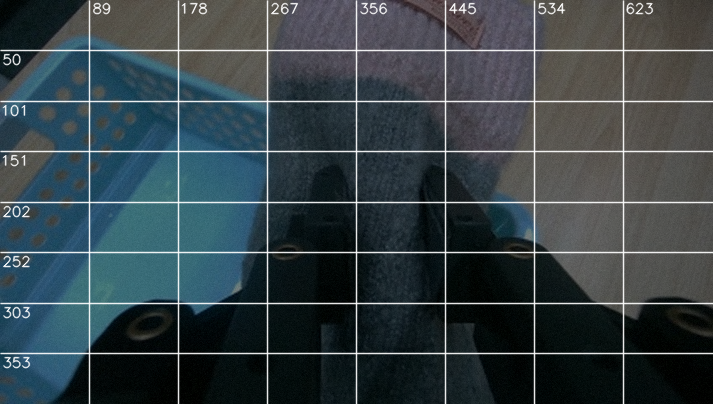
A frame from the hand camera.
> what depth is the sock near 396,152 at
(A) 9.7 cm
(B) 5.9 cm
(A) 9.7 cm
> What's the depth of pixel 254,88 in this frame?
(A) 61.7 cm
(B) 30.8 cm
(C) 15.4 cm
(B) 30.8 cm
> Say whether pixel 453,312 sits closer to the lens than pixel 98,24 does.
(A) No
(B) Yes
(B) Yes
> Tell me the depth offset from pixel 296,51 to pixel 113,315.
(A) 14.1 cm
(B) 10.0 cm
(A) 14.1 cm
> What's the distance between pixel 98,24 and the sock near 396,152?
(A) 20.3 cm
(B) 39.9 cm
(B) 39.9 cm
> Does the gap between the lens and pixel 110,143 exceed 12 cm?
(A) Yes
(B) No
(A) Yes
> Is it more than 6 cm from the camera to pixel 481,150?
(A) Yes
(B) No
(A) Yes
